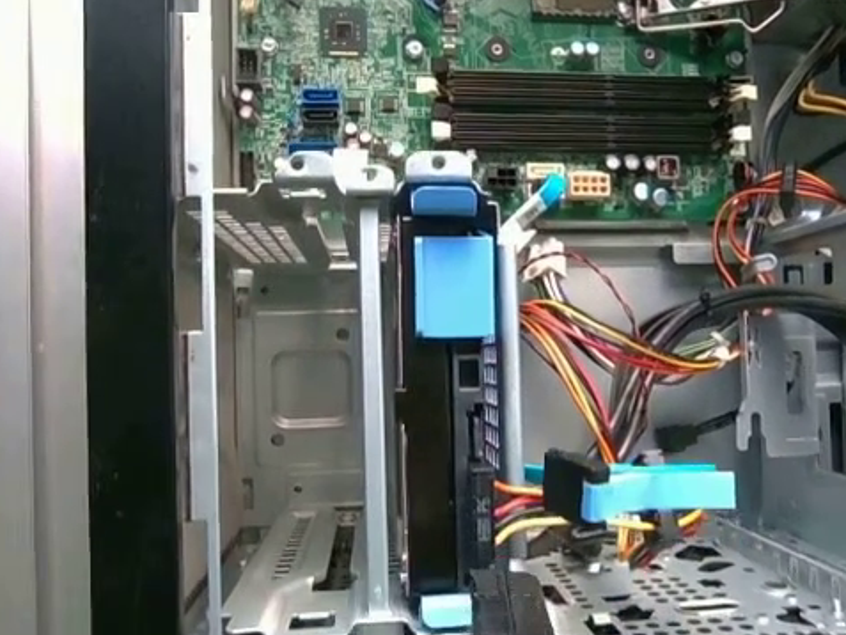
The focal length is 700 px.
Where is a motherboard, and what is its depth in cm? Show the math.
Position in the image: (414, 23)
Edges: (236, 62), (747, 62)
Span in pixels = 747 - 236 = 511 px
Actual span ≈ 24.1 cm
Distance from the camera = focal length * actual span / span in pixels = 700 * 24.1 / 511 = 33.0 cm
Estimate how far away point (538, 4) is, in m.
0.329
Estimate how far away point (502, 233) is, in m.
0.271
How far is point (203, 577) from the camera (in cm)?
16.6
